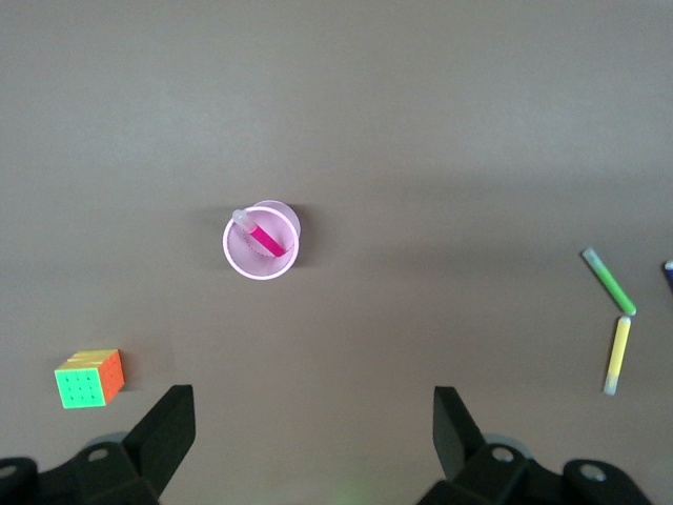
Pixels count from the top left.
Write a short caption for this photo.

Cup, cube and markers on grey surface

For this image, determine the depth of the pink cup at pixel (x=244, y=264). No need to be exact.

Around 52 centimeters

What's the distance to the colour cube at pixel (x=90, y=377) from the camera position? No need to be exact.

Around 57 centimeters

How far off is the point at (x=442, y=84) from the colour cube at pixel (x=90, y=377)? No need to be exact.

Around 63 centimeters

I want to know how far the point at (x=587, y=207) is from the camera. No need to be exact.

Around 59 centimeters

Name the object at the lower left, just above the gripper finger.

A colourful puzzle cube

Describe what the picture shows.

A plain grey surface holds a pale pink cup with a pink marker in it, a colourful cube, and a few loose markers on the right, with black gripper fingers at the bottom edge.

